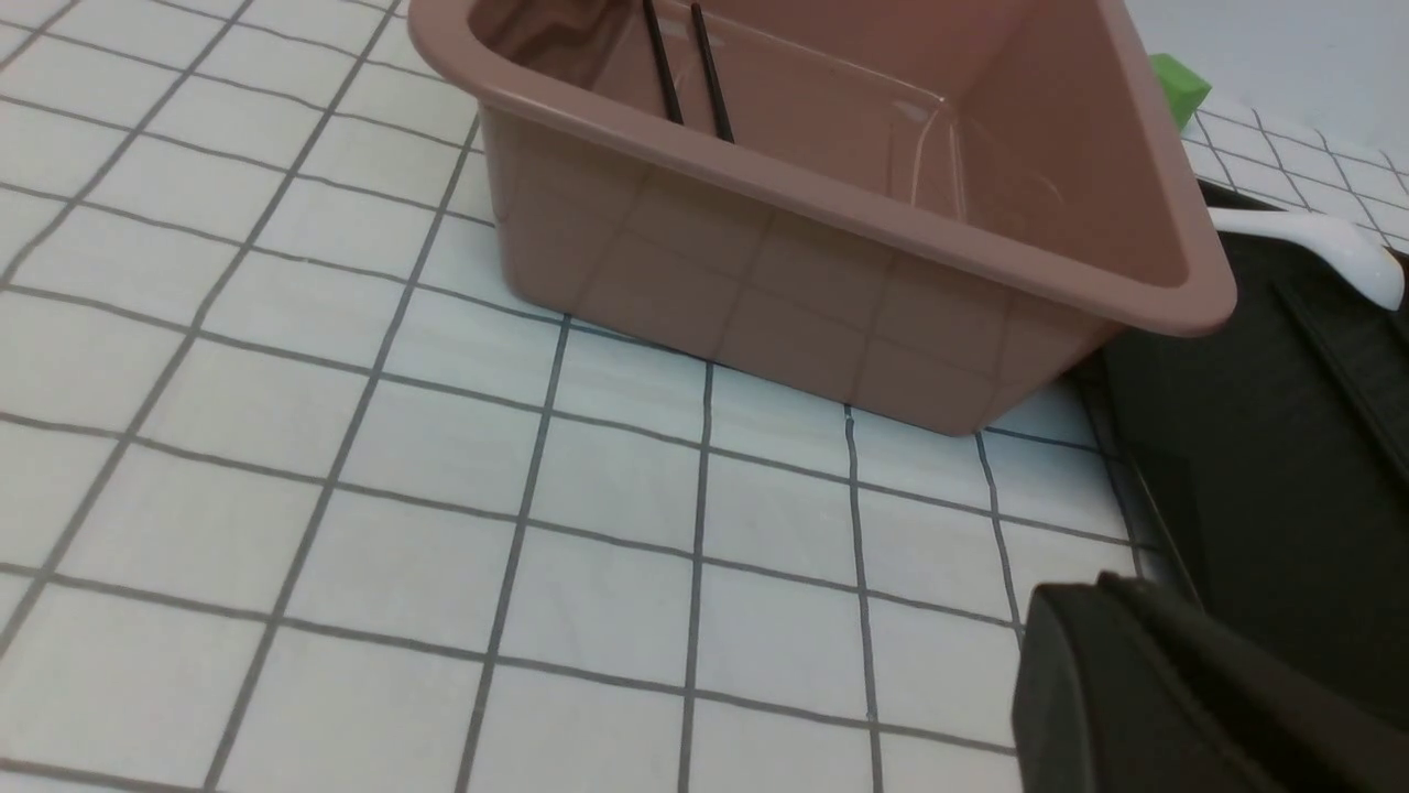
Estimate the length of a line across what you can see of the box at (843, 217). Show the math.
Physical span: about 21.0 cm
Edge pixels: (494, 217), (1210, 217)
Span in the image = 1210 - 494 = 716 px
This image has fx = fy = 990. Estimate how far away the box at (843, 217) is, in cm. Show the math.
Depth = focal length * physical span / span in the image = 990 * 21.0 / 716 = 29.0 cm
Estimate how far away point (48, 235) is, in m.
0.274
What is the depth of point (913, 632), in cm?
27.1
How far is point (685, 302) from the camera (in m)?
0.293
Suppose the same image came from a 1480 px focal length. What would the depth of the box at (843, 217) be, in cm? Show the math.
Depth = focal length * physical span / span in the image = 1480 * 21.0 / 716 = 43.4 cm
